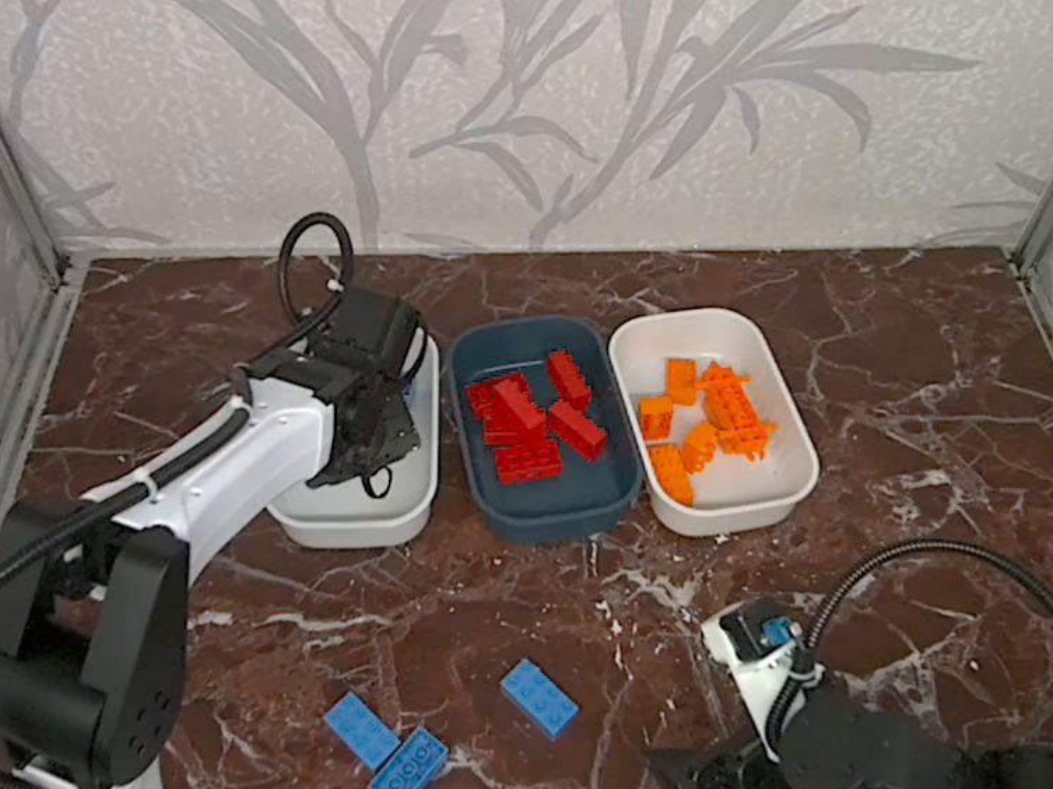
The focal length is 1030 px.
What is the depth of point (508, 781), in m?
0.849
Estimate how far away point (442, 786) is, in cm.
84.5
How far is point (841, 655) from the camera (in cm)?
92.3
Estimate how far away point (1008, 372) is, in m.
1.133
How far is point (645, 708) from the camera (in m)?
0.891
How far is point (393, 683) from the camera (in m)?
0.906
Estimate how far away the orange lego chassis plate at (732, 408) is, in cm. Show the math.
Real span ≈ 11.3 cm
Opposite edges: (708, 361), (755, 456)
Apparent span = sqrt((755 - 708)^2 + (456 - 361)^2) = 106 px
Distance = focal length * real span / apparent span = 1030 * 11.3 / 106 = 109.8 cm
